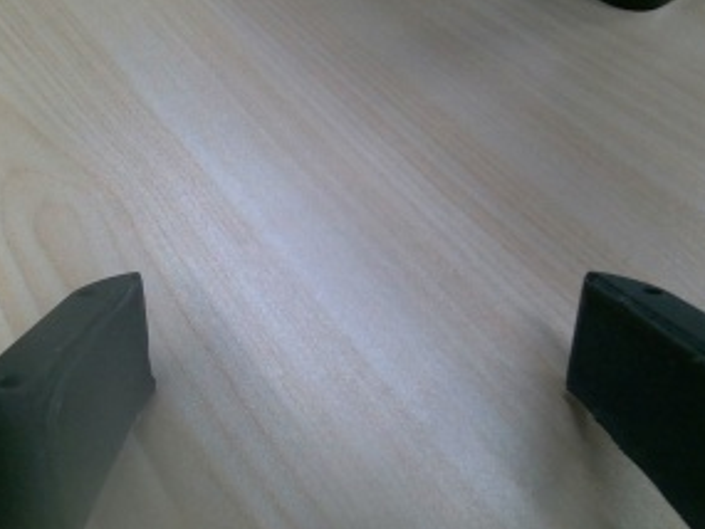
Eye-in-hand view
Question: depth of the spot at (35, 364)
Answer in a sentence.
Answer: The spot at (35, 364) has a depth from the camera of 2.3 in.

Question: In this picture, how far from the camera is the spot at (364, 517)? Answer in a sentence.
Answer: Seen from the camera, the spot at (364, 517) lies at a depth of 3.6 in.

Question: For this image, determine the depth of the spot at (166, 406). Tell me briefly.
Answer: The depth of the spot at (166, 406) is 3.8 in.

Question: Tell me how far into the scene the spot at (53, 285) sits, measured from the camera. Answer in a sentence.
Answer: The distance from the camera to the spot at (53, 285) is 4.3 in.

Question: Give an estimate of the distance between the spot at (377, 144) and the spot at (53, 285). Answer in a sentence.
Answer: The spot at (53, 285) lies at a distance from the spot at (377, 144) of about 3.1 in.

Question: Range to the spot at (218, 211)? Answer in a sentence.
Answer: The picture puts the spot at (218, 211) at a depth of 4.7 in.

